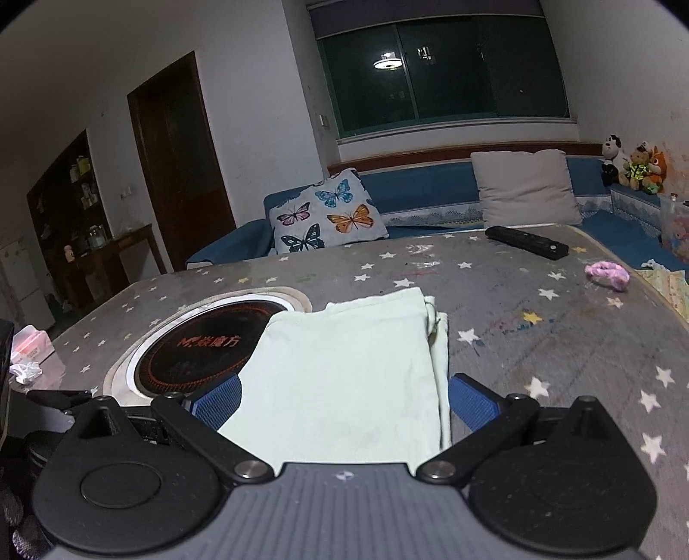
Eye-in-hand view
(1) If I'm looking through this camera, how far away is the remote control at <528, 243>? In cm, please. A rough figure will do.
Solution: 44 cm
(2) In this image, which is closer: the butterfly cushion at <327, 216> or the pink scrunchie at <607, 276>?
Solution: the pink scrunchie
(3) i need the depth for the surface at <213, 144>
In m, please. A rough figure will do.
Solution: 2.08 m
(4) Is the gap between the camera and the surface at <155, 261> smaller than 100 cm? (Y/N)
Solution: N
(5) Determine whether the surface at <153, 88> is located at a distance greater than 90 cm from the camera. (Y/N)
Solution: Y
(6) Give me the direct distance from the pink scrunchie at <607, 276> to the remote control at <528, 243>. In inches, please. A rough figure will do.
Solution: 7 in
